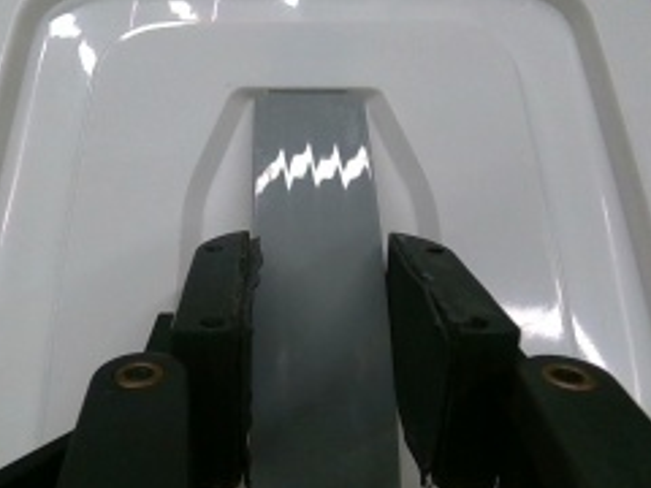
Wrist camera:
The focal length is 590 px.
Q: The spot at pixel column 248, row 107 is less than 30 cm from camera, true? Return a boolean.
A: True
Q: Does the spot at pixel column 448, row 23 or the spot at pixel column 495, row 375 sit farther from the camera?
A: spot at pixel column 448, row 23
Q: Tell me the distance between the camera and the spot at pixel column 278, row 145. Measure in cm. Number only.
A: 11.1
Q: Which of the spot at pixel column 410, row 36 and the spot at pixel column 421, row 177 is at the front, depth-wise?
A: spot at pixel column 421, row 177
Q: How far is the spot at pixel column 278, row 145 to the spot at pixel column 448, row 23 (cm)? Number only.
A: 6.4
